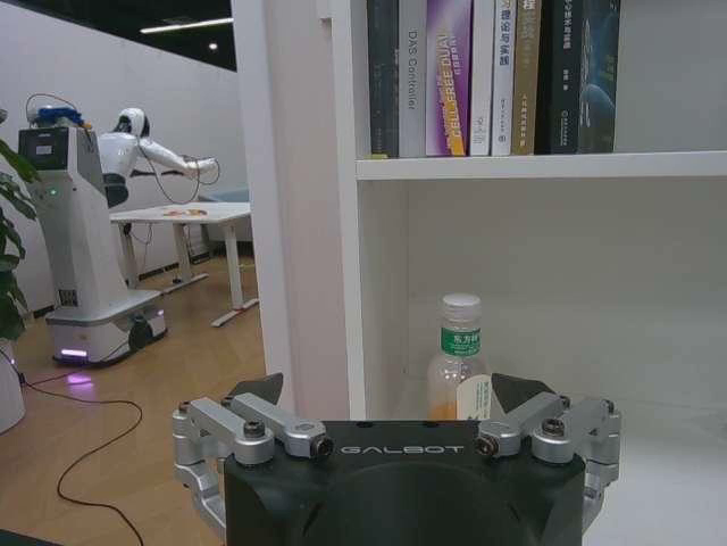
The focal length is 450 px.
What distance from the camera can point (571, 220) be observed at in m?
0.557

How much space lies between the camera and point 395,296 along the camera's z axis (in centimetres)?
56.2

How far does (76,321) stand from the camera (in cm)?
222.4

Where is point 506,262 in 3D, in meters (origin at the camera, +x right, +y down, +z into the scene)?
(0.187, -0.022, 0.595)

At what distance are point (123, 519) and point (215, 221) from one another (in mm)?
1753

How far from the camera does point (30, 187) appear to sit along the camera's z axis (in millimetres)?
2127

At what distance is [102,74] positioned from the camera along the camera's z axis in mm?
3378

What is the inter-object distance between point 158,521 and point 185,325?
165.9 centimetres

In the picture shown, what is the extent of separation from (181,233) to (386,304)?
3468mm

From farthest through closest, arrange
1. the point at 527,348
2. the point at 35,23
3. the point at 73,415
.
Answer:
the point at 35,23 > the point at 73,415 > the point at 527,348

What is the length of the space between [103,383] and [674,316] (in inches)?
91.55

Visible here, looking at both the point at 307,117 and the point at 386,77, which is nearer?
the point at 386,77

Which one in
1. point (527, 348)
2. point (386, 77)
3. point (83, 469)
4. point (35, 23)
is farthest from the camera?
point (35, 23)

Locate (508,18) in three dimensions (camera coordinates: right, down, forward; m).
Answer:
(0.118, -0.215, 0.368)

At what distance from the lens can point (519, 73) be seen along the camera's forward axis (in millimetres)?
373

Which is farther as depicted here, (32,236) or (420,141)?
(32,236)

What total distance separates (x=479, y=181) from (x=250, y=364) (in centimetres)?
194.1

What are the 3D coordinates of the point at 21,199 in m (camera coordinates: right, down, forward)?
(-1.474, -0.338, 1.895)

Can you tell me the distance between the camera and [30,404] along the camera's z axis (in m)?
1.973

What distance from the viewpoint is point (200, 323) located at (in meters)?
2.858

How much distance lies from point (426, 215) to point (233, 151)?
4706 millimetres

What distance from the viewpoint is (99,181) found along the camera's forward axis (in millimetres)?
2224
